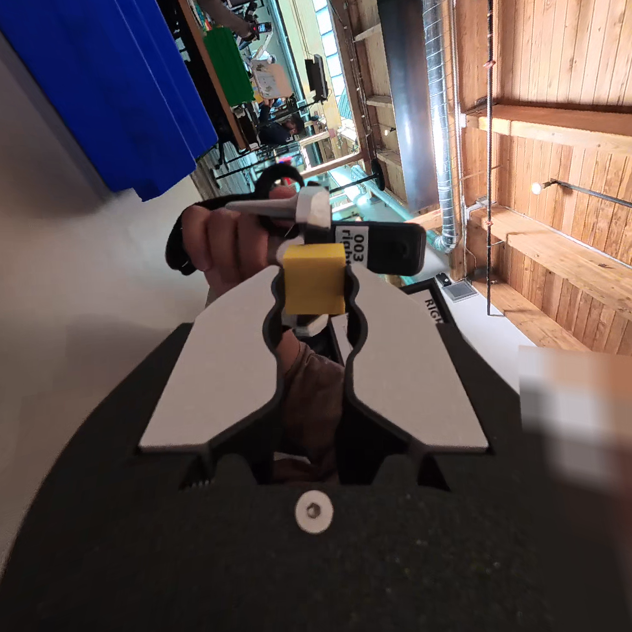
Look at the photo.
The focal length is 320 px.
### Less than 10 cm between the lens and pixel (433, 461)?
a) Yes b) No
a) Yes

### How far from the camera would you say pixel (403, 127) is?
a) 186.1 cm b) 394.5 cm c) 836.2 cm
b) 394.5 cm

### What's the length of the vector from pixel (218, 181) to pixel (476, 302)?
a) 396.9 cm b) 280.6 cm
a) 396.9 cm

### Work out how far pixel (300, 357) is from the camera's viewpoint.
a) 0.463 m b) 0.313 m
a) 0.463 m

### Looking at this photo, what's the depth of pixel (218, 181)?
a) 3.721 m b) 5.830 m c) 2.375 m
a) 3.721 m

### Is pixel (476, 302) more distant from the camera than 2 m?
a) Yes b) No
a) Yes

